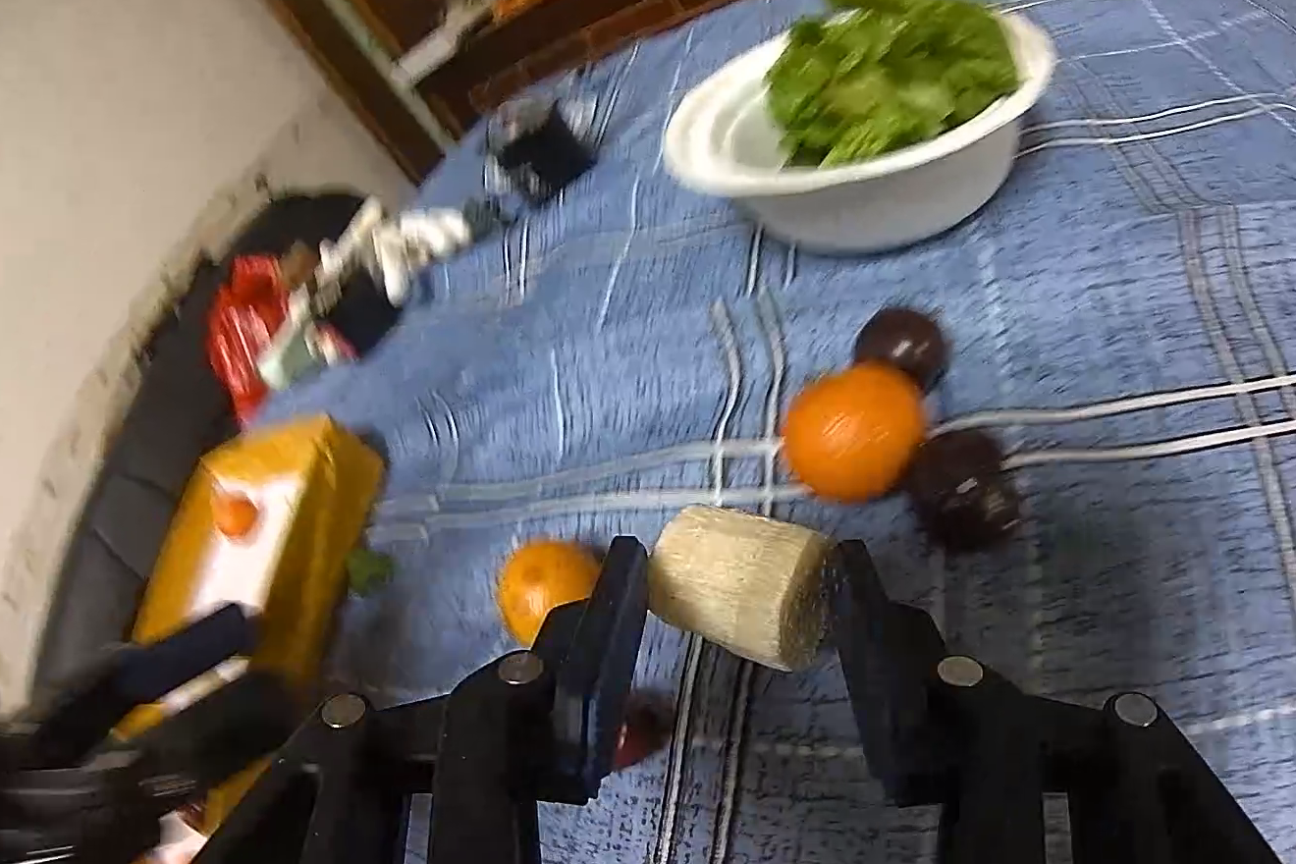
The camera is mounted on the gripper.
How wide do my fingers need to spread to hold the orange at 852,431 in cm?
Answer:
roughly 3.1 cm
Need depth of the orange at 852,431 from the camera. Answer in cm.
Answer:
The depth is 13.6 cm.
Depth of the dark fruit at 901,338 from the viewer in cm?
Answer:
Somewhere near 15.6 cm.
Could you work out the distance between the dark fruit at 901,338 and the orange at 852,431 in cm?
Answer:
Estimated: 3.5 cm.
